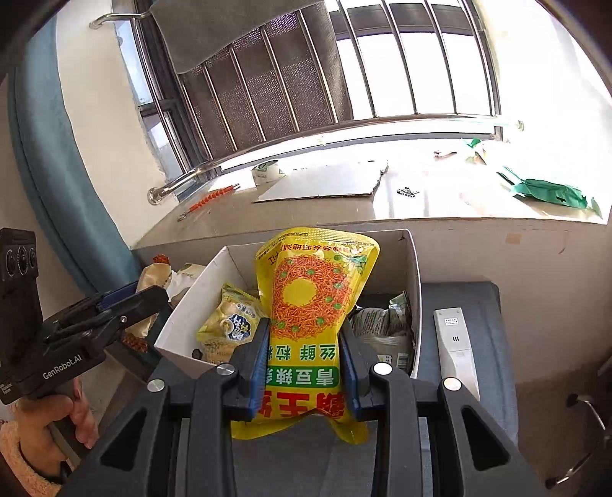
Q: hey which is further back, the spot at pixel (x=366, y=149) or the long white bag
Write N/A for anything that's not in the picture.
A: N/A
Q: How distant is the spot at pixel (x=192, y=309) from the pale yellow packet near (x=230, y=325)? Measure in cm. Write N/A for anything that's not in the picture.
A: 6.0 cm
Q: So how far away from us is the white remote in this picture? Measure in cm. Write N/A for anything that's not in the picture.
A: 23.3 cm
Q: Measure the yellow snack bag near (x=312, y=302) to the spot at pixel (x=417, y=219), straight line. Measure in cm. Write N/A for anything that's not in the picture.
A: 26.0 cm
